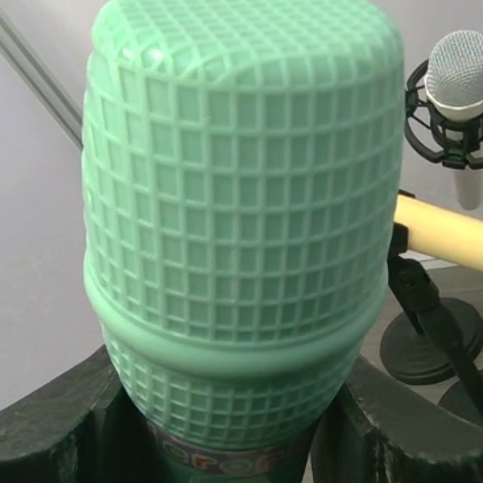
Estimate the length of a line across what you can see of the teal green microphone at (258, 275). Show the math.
True size ≈ 4.1 cm
Opposite edges: (84, 269), (386, 281)
Size in the image = √((386 − 84)² + (281 − 269)²) = 302 px
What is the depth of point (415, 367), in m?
0.58
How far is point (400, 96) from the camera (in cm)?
6.5
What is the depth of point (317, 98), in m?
0.06
